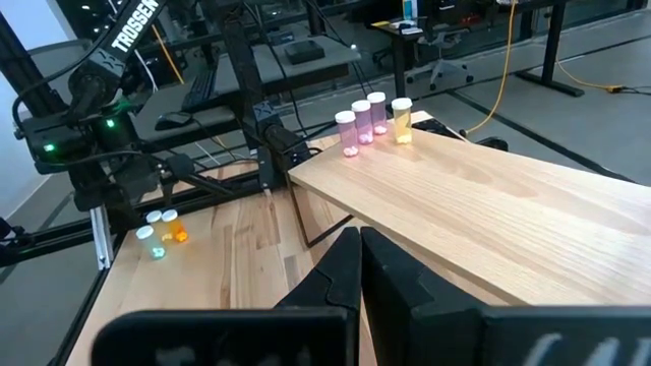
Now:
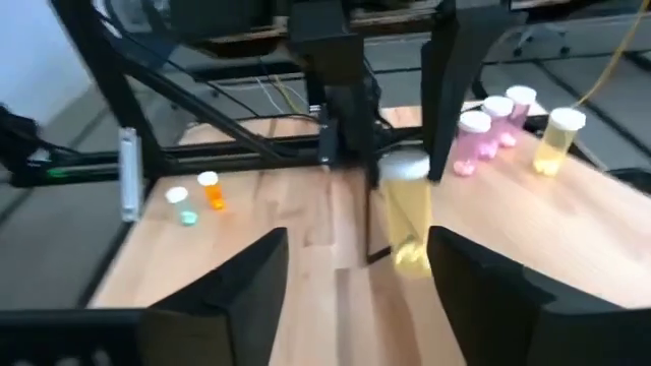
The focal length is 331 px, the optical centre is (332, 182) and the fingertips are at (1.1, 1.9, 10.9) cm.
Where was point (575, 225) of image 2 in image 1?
[422, 165]
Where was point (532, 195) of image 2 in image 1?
[397, 157]
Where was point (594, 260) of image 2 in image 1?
[432, 180]
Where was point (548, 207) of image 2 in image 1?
[407, 160]
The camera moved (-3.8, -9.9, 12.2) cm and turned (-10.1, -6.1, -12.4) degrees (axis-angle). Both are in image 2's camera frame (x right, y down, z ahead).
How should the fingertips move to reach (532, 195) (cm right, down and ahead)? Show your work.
Same point in image 1: (397, 157)
Lens distortion: small
Corrected for the turn = (397, 157) rotated by (10.1, 6.1, 12.4) degrees = (447, 115)
Parallax in x = 447 - 532 = -85 px
Pixels from centre = 447 - 332 = 115 px
Depth = (focal length * move right - pixels from centre * move ahead) / parallax = (331 * (-3.8) - 115 * 12.2) / (-85) = (-1257.8 - 1403) / (-85) = -2660.8 / (-85) = 31.3 cm
Right of the camera: about 19.1 cm
Down from the camera: about 1.2 cm
Offset = (right, down, depth) - fingertips = (19.1, 1.2, 31.3) - (1.1, 1.9, 10.9) = (18.0, -0.7, 20.4) cm
Is that point where the fingertips would close? no
